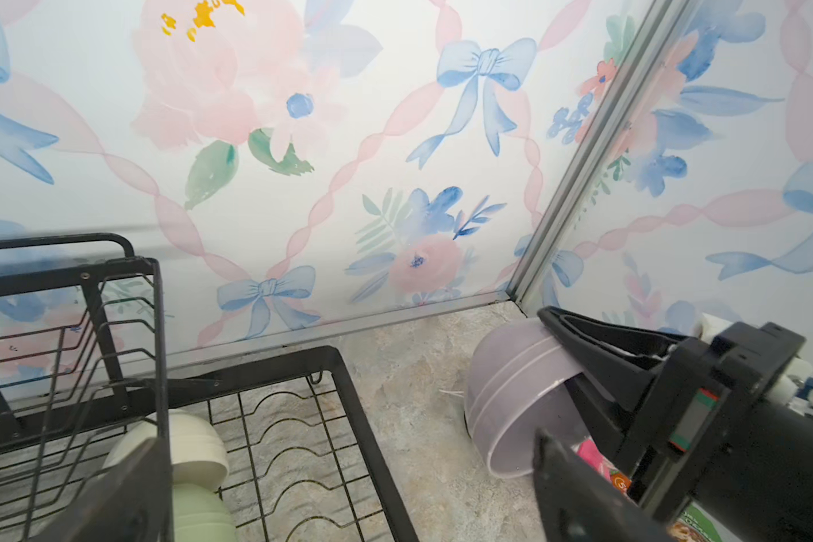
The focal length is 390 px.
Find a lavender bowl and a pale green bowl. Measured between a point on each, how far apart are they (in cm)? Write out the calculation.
Lavender bowl: pixel (510, 402), depth: about 22.8 cm
Pale green bowl: pixel (208, 532), depth: about 30.9 cm
Gap in the image plane: about 24.6 cm
Depth gap = 30.9 - 22.8 = 8.1 cm
Straight-line distance = sqrt(gap in the image plane^2 + depth gap^2) = sqrt(24.6^2 + 8.1^2) = 25.9 cm
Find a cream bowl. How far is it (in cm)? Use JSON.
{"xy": [194, 448], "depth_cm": 34.9}
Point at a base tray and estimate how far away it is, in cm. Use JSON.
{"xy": [343, 383], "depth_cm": 49.4}
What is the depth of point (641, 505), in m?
0.179
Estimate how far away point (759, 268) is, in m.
0.460
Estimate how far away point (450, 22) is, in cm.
44.0
